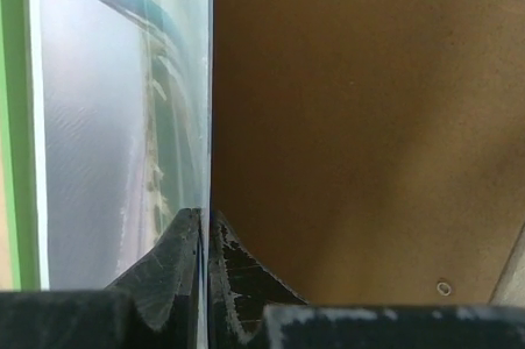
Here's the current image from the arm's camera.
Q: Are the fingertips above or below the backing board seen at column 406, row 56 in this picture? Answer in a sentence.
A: The fingertips appear below the backing board seen at column 406, row 56 in the picture.
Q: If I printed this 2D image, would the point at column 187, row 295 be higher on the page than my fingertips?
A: No.
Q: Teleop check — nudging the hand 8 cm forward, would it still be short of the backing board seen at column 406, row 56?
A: No
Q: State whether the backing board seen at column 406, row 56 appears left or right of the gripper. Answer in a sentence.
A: Aligning the TCP with the backing board seen at column 406, row 56 requires a shift to the right.
